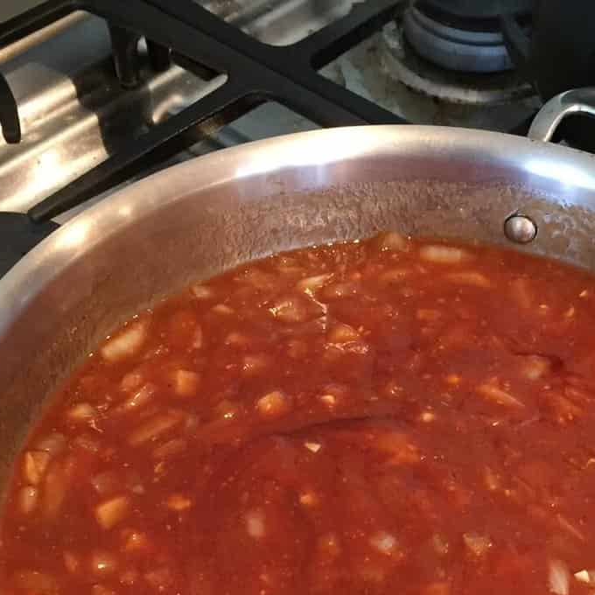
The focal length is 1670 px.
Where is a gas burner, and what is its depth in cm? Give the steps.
Pixel: (447, 77)
Edge pixels: (381, 52), (523, 98)
Apparent size = √((523 - 381)² + (98 - 52)²) = 149 px
Actual size ≈ 7.4 cm
Depth = focal length · actual size / apparent size = 1670 · 7.4 / 149 = 82.9 cm
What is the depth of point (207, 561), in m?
0.610
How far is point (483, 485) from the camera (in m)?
0.636
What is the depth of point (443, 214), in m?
0.716
